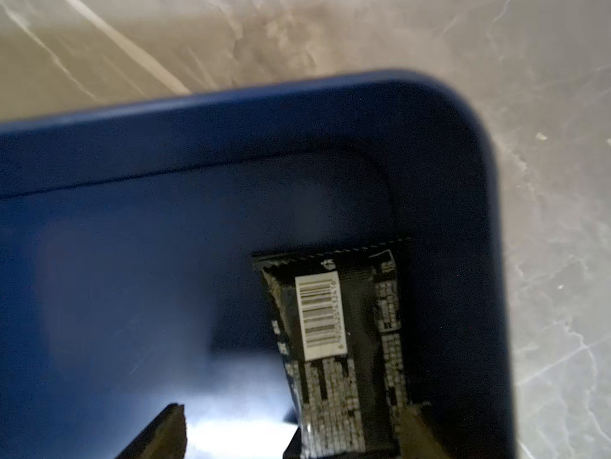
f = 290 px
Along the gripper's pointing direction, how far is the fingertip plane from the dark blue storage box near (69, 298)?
2.8 cm
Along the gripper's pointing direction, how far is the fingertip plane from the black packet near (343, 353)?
1.4 cm
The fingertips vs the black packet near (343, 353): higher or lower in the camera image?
lower
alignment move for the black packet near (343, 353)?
2.0 cm right / 1.3 cm up
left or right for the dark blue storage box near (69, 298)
left
